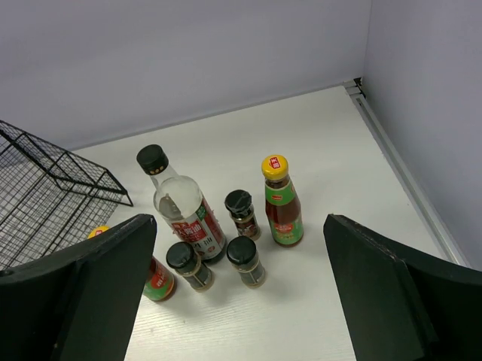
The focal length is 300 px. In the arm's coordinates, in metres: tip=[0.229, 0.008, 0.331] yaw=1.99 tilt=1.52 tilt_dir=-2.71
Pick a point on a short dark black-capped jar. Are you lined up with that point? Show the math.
Short dark black-capped jar: at (242, 252)
Where the gripper would land if lowered straight down: (291, 339)
Error right in the image ≈ -0.047 m
Error up in the image ≈ 0.090 m
Image right, in the arm's axes = (cos(yaw), sin(yaw)) = (cos(1.99), sin(1.99)) = (-0.407, 0.913)
Image up, in the arm's axes = (-sin(yaw), cos(yaw)) = (-0.913, -0.407)
Move = error right · image right + error up · image up = -0.047 · (-0.407, 0.913) + 0.090 · (-0.913, -0.407) = (-0.063, -0.080) m
Target = tip + move = (0.229, 0.008) + (-0.063, -0.080) = (0.166, -0.072) m
Distance to move = √((-0.063)² + (-0.080)²) = 0.102 m
Lined up (within 0.02 m)? 0.102 ≥ 0.02, so no
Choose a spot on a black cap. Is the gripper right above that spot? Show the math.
Black cap: at (153, 161)
Where the gripper would land if lowered straight down: (291, 339)
Error right in the image ≈ -0.118 m
Error up in the image ≈ 0.141 m
Image right, in the arm's axes = (cos(yaw), sin(yaw)) = (cos(1.99), sin(1.99)) = (-0.407, 0.913)
Image up, in the arm's axes = (-sin(yaw), cos(yaw)) = (-0.913, -0.407)
Move = error right · image right + error up · image up = -0.118 · (-0.407, 0.913) + 0.141 · (-0.913, -0.407) = (-0.081, -0.165) m
Target = tip + move = (0.229, 0.008) + (-0.081, -0.165) = (0.148, -0.157) m
Distance to move = √((-0.081)² + (-0.165)²) = 0.184 m
Lined up (within 0.02 m)? 0.184 ≥ 0.02, so no
